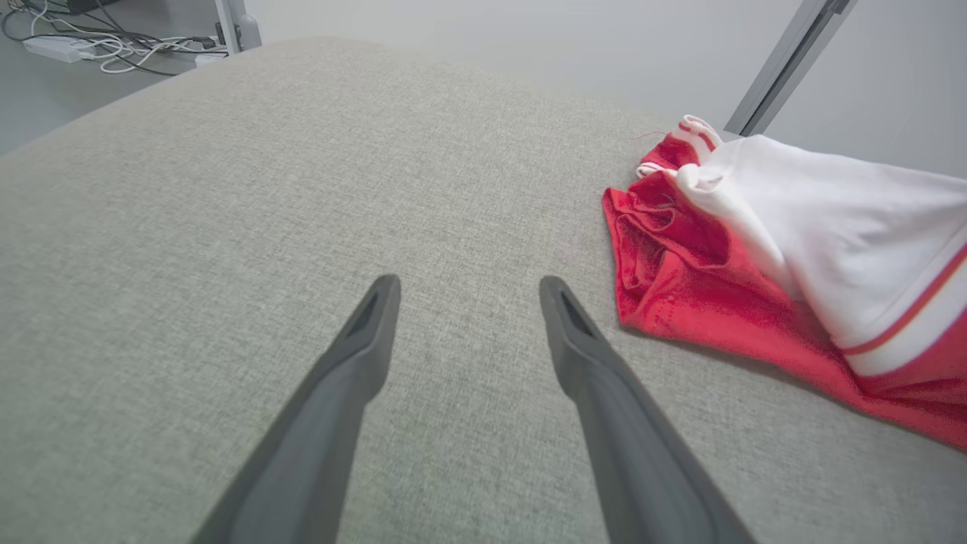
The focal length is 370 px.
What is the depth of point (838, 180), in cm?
14.3
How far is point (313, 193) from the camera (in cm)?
19.9
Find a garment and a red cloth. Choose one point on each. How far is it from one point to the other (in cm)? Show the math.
Garment: at (773, 235), depth ≈ 15.2 cm
Red cloth: at (696, 297), depth ≈ 15.8 cm
Gap across the image ≈ 4.0 cm
Depth gap = 15.8 - 15.2 = 0.6 cm
Straight-line distance = sqrt(gap across the image^2 + depth gap^2) = sqrt(4.0^2 + 0.6^2) = 4.0 cm
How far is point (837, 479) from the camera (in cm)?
13.3
